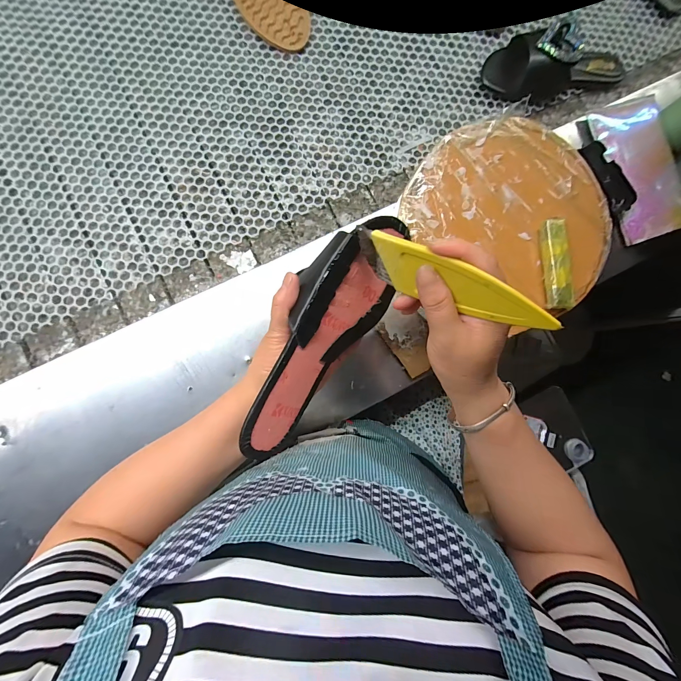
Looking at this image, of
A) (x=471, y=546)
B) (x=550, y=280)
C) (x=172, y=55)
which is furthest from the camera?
(x=172, y=55)

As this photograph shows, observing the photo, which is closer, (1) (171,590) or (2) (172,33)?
(1) (171,590)

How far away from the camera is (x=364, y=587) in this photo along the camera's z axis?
0.16 meters

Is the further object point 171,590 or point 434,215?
point 434,215

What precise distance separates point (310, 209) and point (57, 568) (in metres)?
0.45

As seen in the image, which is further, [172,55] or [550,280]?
[172,55]

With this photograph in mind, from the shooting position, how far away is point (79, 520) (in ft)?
0.85

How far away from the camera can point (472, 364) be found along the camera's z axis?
0.737ft

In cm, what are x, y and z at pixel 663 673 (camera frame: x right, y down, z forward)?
(20.1, 20.7, 18.4)

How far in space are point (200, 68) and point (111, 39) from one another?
0.13m

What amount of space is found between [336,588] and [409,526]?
2.45 inches

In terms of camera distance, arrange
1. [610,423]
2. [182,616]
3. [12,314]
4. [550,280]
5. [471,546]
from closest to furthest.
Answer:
[182,616], [471,546], [550,280], [12,314], [610,423]

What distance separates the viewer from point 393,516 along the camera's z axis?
0.674ft

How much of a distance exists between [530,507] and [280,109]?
1.951 ft

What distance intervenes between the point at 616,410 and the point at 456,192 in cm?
159.3

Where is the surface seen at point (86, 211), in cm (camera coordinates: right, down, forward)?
(-35.6, -18.0, 41.5)

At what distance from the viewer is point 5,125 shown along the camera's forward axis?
1.379 ft

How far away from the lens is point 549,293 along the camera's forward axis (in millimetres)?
341

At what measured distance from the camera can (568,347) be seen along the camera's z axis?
1.31 m

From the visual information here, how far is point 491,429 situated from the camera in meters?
0.26

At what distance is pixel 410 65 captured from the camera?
0.46m

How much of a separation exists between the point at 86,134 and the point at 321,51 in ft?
1.21

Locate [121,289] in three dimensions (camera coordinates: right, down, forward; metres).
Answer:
(-0.304, -0.071, 0.411)
